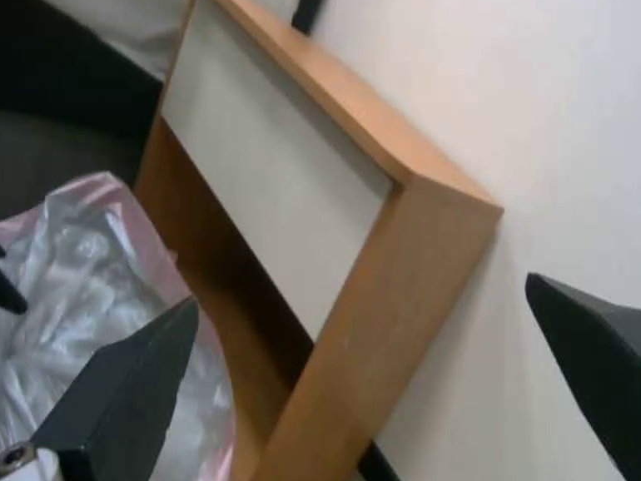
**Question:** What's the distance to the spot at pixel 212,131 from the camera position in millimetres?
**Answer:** ~537 millimetres

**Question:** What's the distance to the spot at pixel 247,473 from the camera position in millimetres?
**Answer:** ~538 millimetres

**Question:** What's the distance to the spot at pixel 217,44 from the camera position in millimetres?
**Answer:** ~523 millimetres

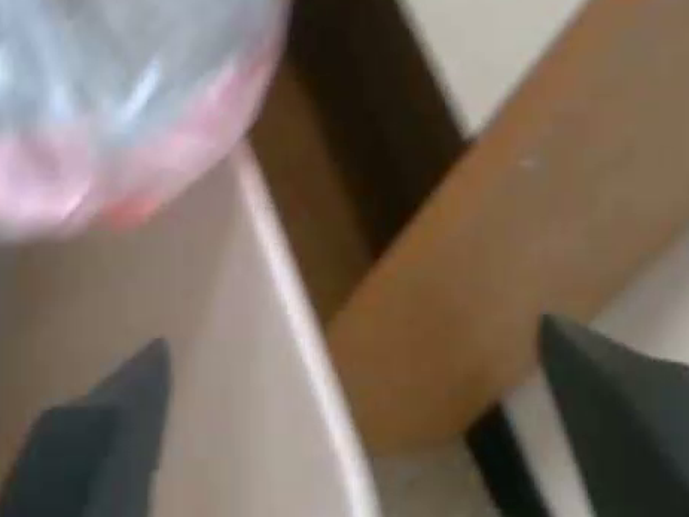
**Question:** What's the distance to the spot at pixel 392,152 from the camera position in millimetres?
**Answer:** ~791 millimetres

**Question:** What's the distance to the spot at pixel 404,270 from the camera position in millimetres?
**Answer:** ~437 millimetres

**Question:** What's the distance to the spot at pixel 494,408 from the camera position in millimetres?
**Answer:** ~769 millimetres

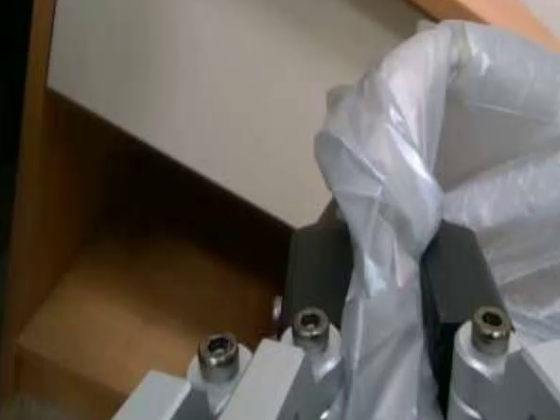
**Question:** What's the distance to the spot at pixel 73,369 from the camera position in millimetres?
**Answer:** ~463 millimetres

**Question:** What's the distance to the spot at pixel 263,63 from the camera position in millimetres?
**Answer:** ~299 millimetres

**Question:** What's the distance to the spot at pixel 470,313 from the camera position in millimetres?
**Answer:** ~97 millimetres

